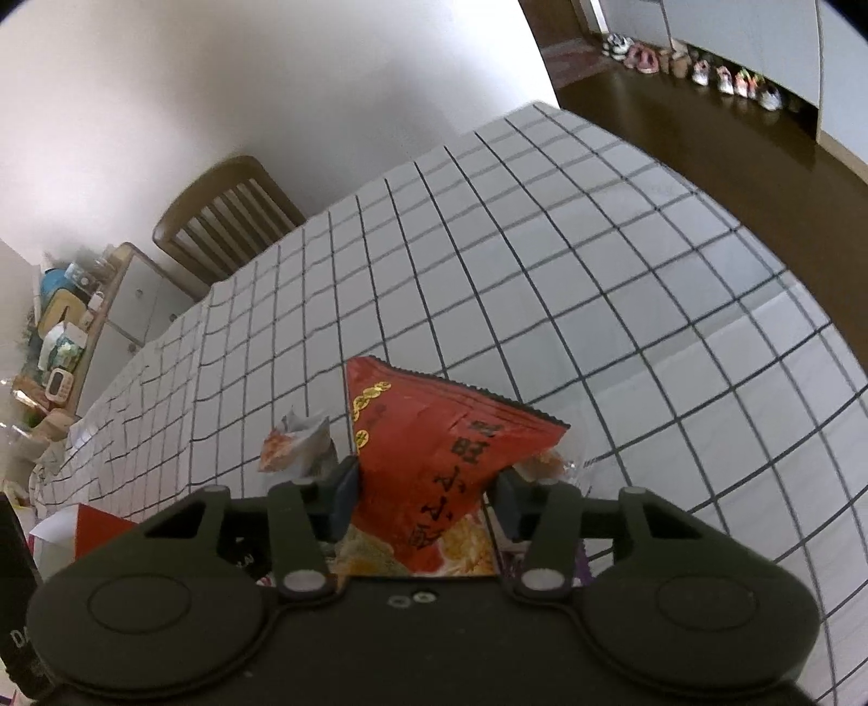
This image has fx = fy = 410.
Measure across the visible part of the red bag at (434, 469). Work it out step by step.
True size ≈ 6.1 cm
Opposite edges: (405, 566), (461, 384)
Size in pixels = sqrt((461 - 405)^2 + (566 - 384)^2) = 190 px
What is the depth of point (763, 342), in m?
0.169
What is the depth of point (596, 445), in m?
0.195
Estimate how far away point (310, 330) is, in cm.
34.6
